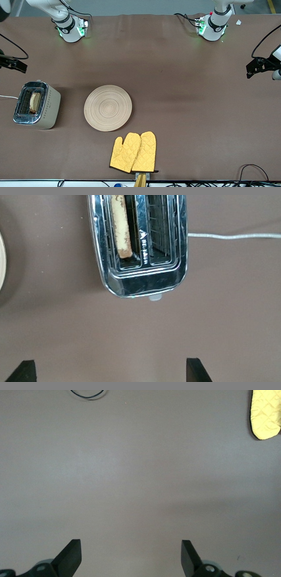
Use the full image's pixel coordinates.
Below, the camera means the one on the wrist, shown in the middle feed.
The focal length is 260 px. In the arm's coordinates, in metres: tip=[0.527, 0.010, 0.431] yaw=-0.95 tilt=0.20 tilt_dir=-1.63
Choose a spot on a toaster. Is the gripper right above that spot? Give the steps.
Toaster: pixel (136, 280)
Going straight down, the gripper lands at: (92, 253)
Gap right in the image ≈ 0.067 m
Gap up in the image ≈ -0.020 m
Image right, in the arm's axes = (cos(yaw), sin(yaw)) = (cos(-0.95), sin(-0.95)) = (0.582, -0.813)
Image up, in the arm's axes = (-sin(yaw), cos(yaw)) = (0.813, 0.582)
Move = gap right * image right + gap up * image up = 0.067 * (0.582, -0.813) + (-0.020) * (0.813, 0.582) = (0.023, -0.066) m
New position = tip + move = (0.527, 0.010) + (0.023, -0.066) = (0.550, -0.056) m
Distance to move = sqrt(0.023^2 + (-0.066)^2) = 0.070 m
Lined up (within 0.02 m)? 0.070 >= 0.02, so no
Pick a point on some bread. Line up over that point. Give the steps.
Bread: pixel (122, 221)
Going straight down, the gripper lands at: (92, 253)
Gap right in the image ≈ 0.047 m
Gap up in the image ≈ 0.077 m
Image right, in the arm's axes = (cos(yaw), sin(yaw)) = (cos(-0.95), sin(-0.95)) = (0.582, -0.813)
Image up, in the arm's axes = (-sin(yaw), cos(yaw)) = (0.813, 0.582)
Move = gap right * image right + gap up * image up = 0.047 * (0.582, -0.813) + 0.077 * (0.813, 0.582) = (0.090, 0.007) m
New position = tip + move = (0.527, 0.010) + (0.090, 0.007) = (0.617, 0.017) m
Distance to move = sqrt(0.090^2 + 0.007^2) = 0.090 m
Already lined up (within 0.02 m)? 0.090 >= 0.02, so no
